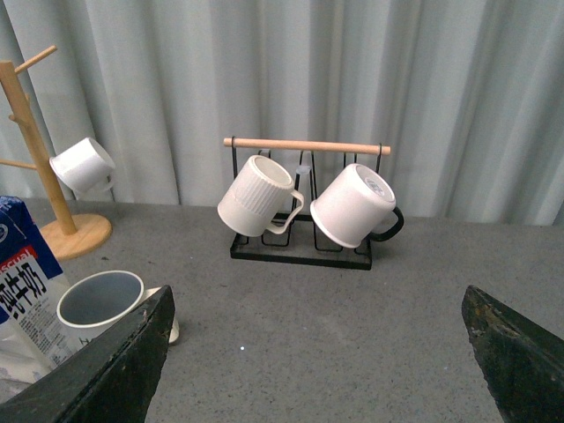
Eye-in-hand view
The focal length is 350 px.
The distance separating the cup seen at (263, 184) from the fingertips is 38 centimeters.
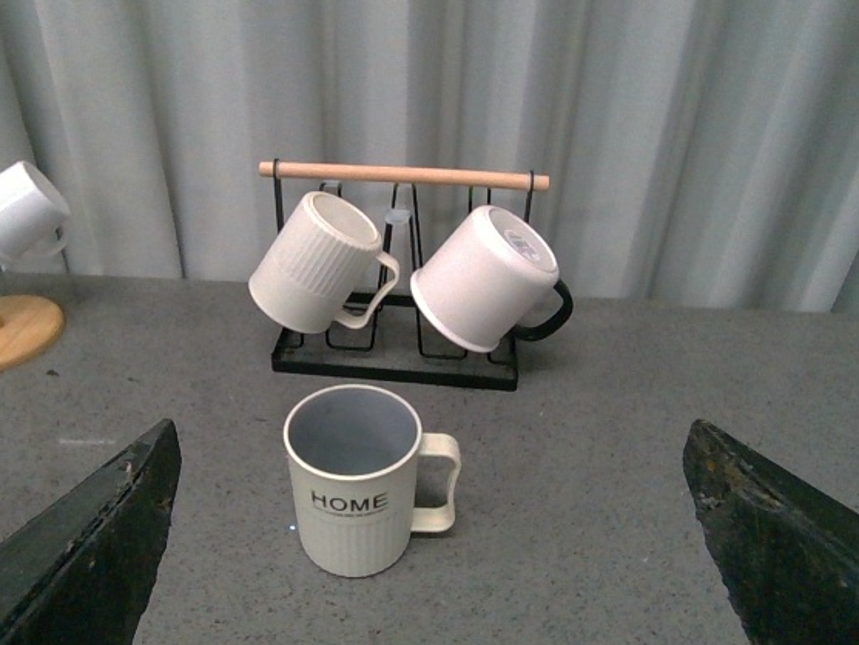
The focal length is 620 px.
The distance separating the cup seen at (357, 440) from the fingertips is 34 centimeters.
